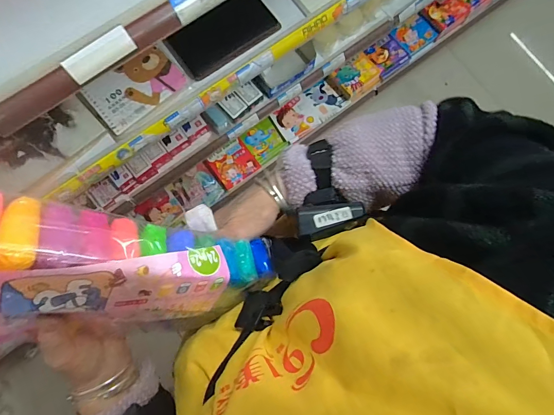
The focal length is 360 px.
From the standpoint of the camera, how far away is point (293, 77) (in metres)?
1.00

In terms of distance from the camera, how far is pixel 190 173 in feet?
4.23

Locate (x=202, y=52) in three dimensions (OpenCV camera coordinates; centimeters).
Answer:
(-15.2, -31.8, 72.6)

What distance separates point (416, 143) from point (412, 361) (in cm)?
23.1

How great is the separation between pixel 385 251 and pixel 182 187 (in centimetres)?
112.6

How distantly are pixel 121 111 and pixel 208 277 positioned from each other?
1.684 ft

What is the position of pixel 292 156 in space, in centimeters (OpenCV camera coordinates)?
(1.6, -5.4, 37.6)

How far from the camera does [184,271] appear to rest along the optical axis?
0.29 metres

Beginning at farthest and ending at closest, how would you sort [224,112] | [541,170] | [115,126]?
[224,112], [115,126], [541,170]

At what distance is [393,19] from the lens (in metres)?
1.05

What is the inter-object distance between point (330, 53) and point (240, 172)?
0.48 metres

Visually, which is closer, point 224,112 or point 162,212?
point 224,112

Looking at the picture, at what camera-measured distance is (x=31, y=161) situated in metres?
0.67

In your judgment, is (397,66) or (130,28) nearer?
(130,28)

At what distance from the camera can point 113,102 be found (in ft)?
2.26

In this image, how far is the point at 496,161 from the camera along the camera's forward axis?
0.32 meters

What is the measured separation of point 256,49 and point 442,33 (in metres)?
0.99

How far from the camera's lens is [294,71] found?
991 mm

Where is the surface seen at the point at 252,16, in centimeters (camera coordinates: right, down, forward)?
(-5.2, -39.5, 73.4)

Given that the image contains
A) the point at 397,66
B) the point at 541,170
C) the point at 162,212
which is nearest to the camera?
the point at 541,170

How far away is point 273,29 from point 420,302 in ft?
2.25

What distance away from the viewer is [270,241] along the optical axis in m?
0.39

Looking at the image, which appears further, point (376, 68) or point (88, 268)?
point (376, 68)
